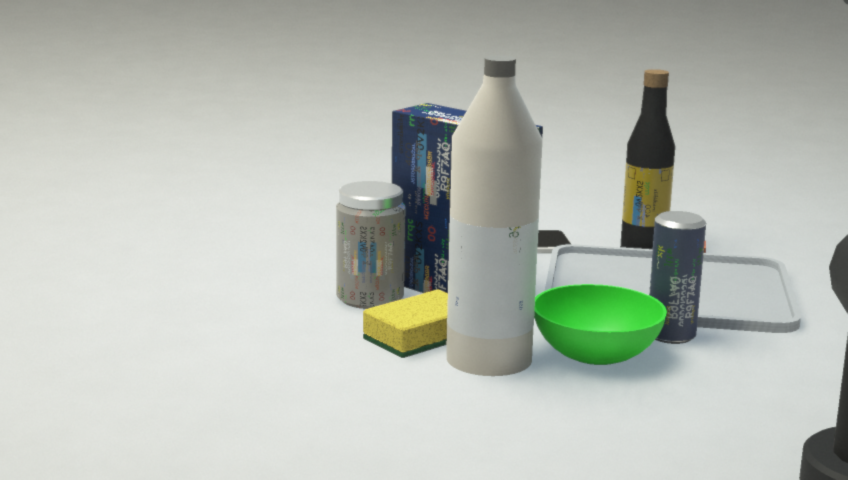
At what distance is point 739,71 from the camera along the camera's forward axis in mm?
2892

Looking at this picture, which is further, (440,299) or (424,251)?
(424,251)

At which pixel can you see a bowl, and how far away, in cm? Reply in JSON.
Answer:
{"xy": [598, 316], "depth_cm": 143.7}

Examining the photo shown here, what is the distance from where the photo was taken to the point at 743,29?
3439mm

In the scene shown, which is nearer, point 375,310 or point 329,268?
point 375,310

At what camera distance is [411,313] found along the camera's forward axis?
140.1 centimetres

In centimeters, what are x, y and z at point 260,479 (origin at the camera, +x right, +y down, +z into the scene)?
(-13.7, 20.1, 112.2)

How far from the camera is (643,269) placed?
1.64 m

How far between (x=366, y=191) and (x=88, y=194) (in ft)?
1.96

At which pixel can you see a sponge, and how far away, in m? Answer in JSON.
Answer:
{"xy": [408, 324], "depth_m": 1.372}

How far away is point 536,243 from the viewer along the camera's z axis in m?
1.32

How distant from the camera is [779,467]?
45.69 inches

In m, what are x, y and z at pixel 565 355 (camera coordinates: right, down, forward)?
(0.144, 0.118, 1.364)

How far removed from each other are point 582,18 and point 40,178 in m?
1.93

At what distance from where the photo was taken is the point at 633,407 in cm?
127.0

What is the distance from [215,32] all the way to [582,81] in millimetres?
978

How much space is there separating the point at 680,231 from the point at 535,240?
0.17m

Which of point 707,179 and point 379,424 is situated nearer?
point 379,424

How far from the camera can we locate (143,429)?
1.21 meters
